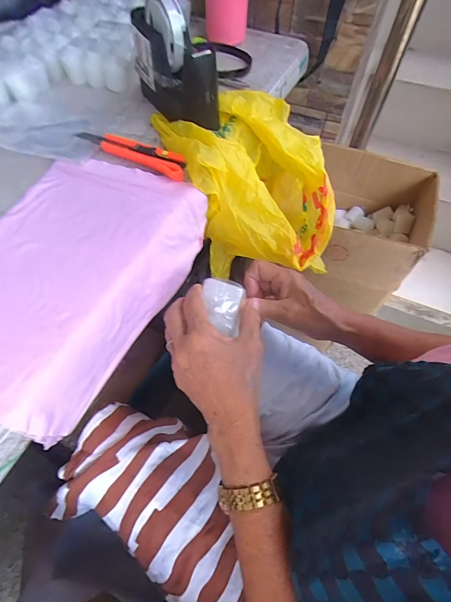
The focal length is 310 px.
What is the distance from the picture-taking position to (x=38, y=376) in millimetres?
275

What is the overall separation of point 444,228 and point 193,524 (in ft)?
3.837

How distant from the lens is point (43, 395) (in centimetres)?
28.0

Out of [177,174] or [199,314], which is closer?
[199,314]

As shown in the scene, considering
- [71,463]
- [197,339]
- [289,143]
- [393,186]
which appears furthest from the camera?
[393,186]

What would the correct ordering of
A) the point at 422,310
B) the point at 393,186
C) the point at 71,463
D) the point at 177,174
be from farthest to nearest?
the point at 422,310 → the point at 393,186 → the point at 177,174 → the point at 71,463

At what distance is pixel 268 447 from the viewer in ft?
1.350

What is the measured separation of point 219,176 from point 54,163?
0.729ft

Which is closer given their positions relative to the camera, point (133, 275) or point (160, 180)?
point (133, 275)

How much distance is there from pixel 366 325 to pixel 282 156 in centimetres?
29.7

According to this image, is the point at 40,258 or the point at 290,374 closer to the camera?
the point at 40,258

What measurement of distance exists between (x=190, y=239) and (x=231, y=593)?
379 millimetres

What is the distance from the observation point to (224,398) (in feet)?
0.839

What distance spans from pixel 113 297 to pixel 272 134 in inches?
12.84

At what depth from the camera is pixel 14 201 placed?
0.388 meters

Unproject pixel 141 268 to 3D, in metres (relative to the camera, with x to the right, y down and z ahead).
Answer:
(-0.095, -0.037, 0.350)

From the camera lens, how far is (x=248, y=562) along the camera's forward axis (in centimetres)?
22.8

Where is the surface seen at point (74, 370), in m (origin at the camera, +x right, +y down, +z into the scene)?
(-0.147, 0.068, 0.305)

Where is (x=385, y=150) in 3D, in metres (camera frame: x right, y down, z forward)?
(0.636, -0.599, 1.245)

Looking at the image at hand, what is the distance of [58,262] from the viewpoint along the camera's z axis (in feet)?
1.090

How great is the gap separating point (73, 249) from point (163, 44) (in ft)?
1.070

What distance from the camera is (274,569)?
21.8 cm

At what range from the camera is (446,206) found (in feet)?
3.359
